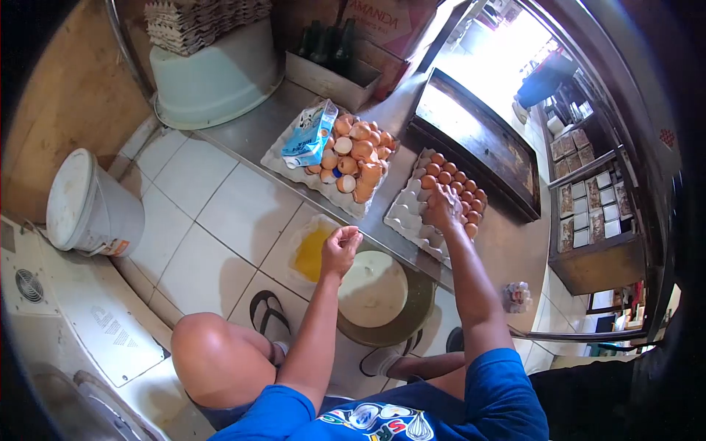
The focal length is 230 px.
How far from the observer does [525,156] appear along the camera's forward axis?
2.824 feet

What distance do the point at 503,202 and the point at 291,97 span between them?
0.907 m

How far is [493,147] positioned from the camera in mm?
790

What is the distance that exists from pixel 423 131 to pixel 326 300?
0.611m

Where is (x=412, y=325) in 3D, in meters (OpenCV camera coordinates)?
(0.214, 0.308, 0.625)

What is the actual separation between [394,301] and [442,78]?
101.0 centimetres

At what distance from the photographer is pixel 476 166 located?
0.704 m

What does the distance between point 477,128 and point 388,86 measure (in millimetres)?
469

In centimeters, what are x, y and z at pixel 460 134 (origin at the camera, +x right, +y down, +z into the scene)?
(46.5, -36.3, 75.5)

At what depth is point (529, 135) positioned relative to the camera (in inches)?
56.00

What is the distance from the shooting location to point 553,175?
4.349 feet

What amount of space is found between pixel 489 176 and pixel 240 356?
0.906m

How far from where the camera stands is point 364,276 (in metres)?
0.760

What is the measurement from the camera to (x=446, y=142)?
0.684 m

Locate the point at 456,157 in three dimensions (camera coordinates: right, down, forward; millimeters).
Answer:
(398, -240, 701)

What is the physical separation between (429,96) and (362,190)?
23.02 inches

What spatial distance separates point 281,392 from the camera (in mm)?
267

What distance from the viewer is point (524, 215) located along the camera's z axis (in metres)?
0.718
